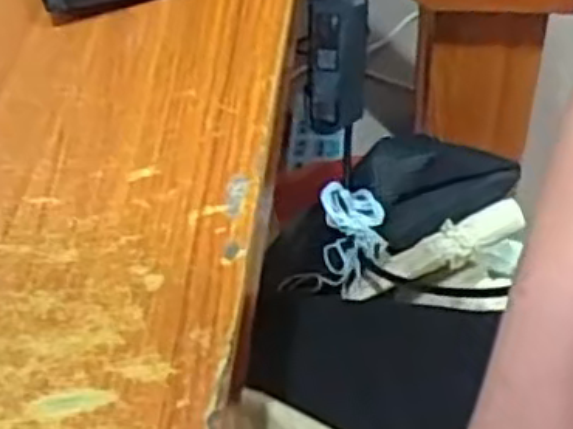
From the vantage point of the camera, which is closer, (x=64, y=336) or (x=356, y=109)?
(x=64, y=336)

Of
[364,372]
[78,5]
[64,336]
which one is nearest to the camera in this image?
[64,336]

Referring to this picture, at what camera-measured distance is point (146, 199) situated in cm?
36.6

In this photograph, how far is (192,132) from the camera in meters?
0.391

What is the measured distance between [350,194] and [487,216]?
0.345 feet

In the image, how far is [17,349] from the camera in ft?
1.059

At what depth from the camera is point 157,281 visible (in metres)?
0.337

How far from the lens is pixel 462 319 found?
18.96 inches

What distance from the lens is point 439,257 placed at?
2.059ft

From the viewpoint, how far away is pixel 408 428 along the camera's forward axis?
47.9 centimetres

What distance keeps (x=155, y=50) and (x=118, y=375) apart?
6.79 inches

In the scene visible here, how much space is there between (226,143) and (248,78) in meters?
0.041

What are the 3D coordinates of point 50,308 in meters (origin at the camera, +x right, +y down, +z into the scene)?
(-0.085, 0.034, 0.334)

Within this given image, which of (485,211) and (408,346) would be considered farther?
(485,211)

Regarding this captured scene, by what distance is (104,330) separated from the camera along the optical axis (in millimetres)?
325

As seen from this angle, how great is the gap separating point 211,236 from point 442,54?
0.363 meters

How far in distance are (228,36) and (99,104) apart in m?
0.070

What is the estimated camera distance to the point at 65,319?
330mm

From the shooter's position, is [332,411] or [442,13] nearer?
[332,411]

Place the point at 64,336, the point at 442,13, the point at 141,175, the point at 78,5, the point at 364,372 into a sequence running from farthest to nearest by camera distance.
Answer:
the point at 442,13 > the point at 364,372 > the point at 78,5 > the point at 141,175 > the point at 64,336

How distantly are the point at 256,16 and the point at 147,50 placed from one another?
0.183 feet

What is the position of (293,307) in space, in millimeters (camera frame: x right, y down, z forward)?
(4, 50, 494)

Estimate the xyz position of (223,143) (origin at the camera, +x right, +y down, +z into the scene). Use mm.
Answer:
(-26, -30, 384)
